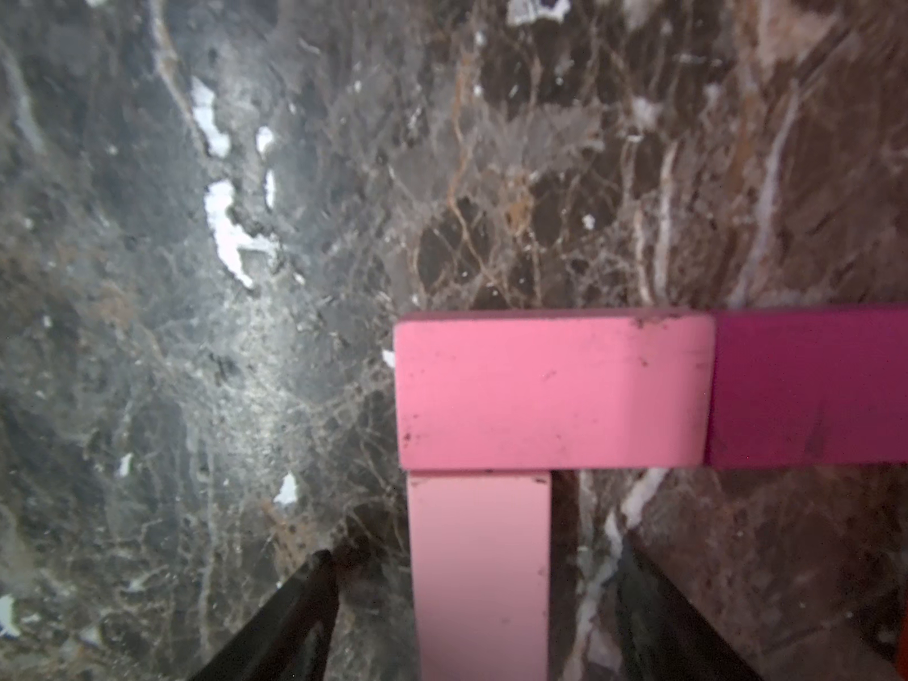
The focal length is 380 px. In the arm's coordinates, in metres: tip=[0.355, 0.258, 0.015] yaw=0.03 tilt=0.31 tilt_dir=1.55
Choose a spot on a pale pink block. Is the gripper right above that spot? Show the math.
Pale pink block: pixel (482, 594)
Spot straight below the gripper: (475, 567)
Error right in the image ~ 0.001 m
Error up in the image ~ 0.003 m
Image right, in the arm's axes = (cos(yaw), sin(yaw)) = (cos(0.03), sin(0.03)) = (1.000, 0.030)
Image up, in the arm's axes = (-sin(yaw), cos(yaw)) = (-0.030, 1.000)
Move = error right * image right + error up * image up = 0.001 * (1.000, 0.030) + 0.003 * (-0.030, 1.000) = (0.001, 0.003) m
New position = tip + move = (0.355, 0.258) + (0.001, 0.003) = (0.356, 0.261) m
Distance to move = sqrt(0.001**2 + 0.003**2) = 0.003 m
Lined up (within 0.02 m)? 0.003 < 0.02, so yes
